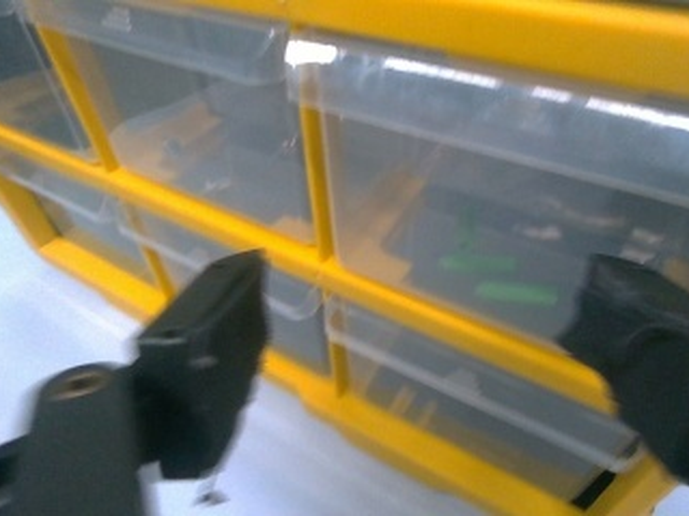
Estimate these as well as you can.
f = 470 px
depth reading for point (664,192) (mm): 86
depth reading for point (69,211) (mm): 301
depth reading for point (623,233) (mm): 87
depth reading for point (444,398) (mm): 190
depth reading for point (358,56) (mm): 107
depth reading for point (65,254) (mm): 328
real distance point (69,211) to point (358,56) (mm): 261
